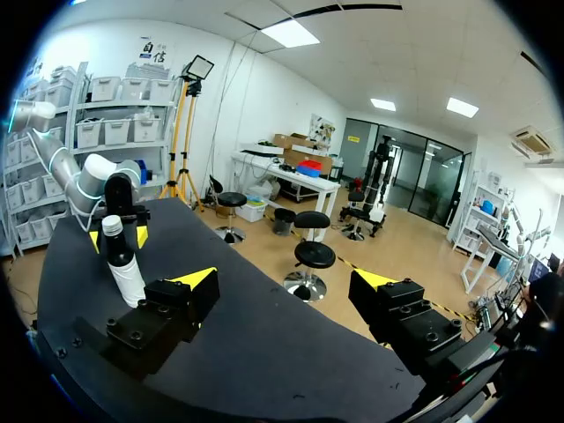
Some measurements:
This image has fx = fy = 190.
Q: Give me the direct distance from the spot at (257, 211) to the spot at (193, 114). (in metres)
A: 1.683 metres
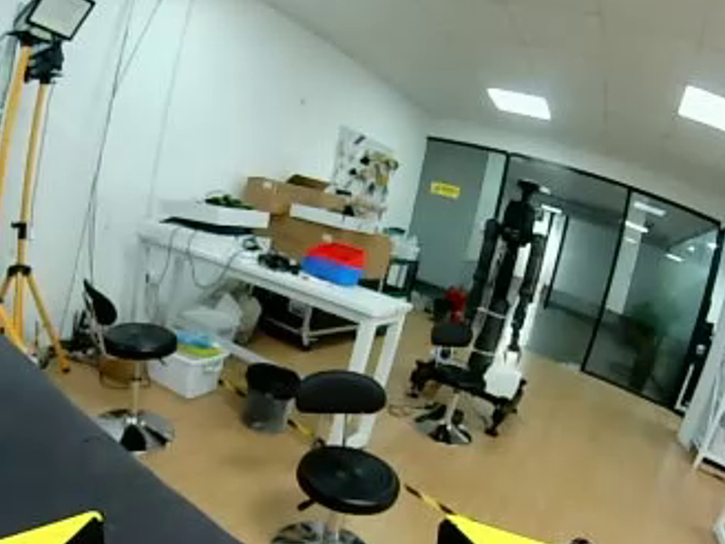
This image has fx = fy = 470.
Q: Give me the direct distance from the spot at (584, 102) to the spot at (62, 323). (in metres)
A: 4.735 metres
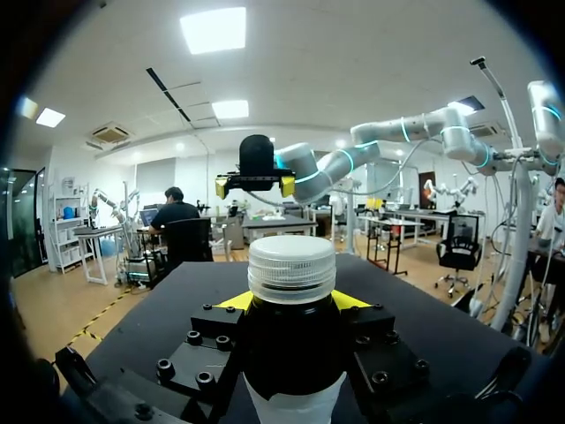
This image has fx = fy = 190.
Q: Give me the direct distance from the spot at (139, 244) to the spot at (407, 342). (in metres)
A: 2.750 metres
